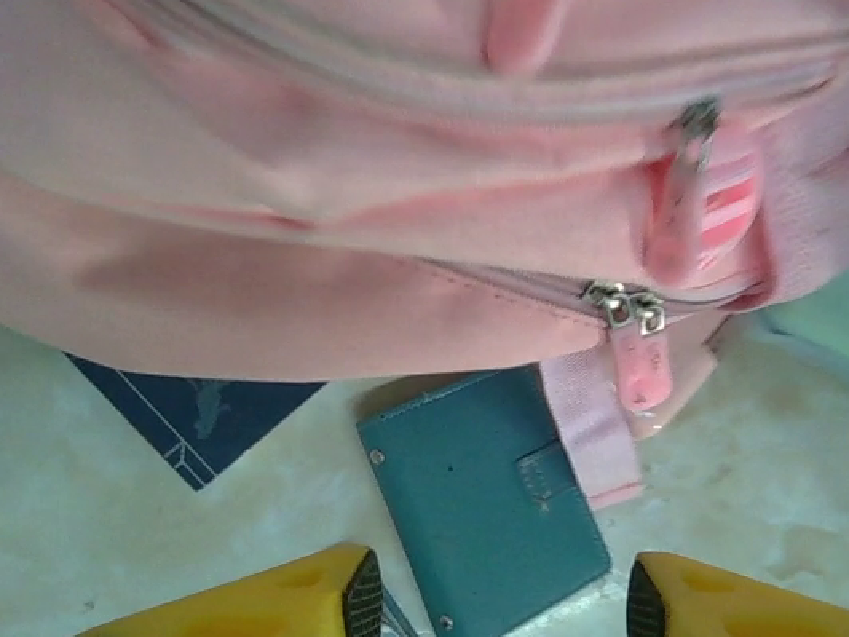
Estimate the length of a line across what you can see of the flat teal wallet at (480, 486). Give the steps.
True size: about 10.4 cm
Endpoints: (442, 387), (531, 618)
Apparent size = sqrt((531 - 442)^2 + (618 - 387)^2) = 248 px
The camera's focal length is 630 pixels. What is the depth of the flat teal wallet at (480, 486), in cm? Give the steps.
Distance = focal length * true size / apparent size = 630 * 10.4 / 248 = 26.4 cm
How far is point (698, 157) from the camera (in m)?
0.15
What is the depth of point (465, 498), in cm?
26.1
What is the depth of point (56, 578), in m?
0.23
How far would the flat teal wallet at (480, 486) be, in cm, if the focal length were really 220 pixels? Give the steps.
Distance = focal length * true size / apparent size = 220 * 10.4 / 248 = 9.2 cm
